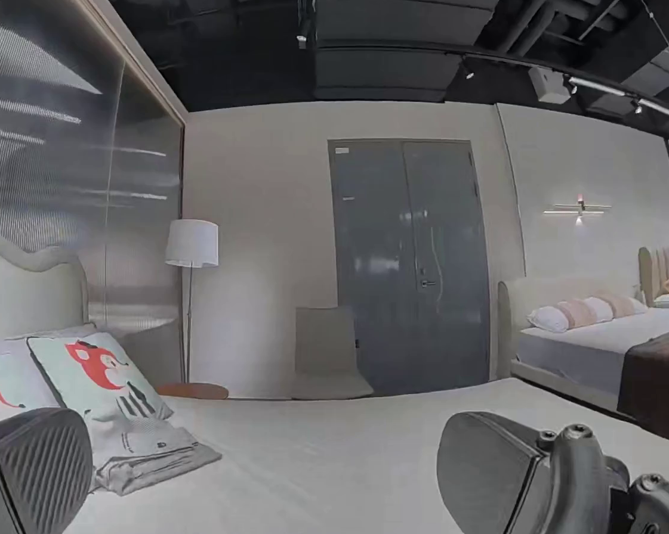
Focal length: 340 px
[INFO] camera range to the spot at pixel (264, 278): 286 centimetres
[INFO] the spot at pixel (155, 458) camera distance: 70 centimetres
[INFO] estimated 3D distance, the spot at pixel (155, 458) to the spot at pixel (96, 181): 151 centimetres
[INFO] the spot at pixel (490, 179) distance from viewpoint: 313 centimetres
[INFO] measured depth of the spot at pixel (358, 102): 308 centimetres
